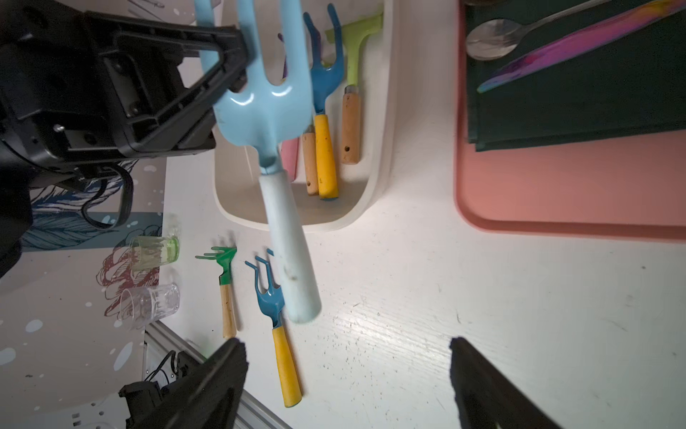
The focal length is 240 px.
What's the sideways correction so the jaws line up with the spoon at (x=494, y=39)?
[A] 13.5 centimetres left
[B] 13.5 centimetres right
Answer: B
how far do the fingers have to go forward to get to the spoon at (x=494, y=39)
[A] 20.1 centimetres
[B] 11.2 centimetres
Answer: A
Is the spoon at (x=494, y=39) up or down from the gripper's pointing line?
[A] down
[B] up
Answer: B
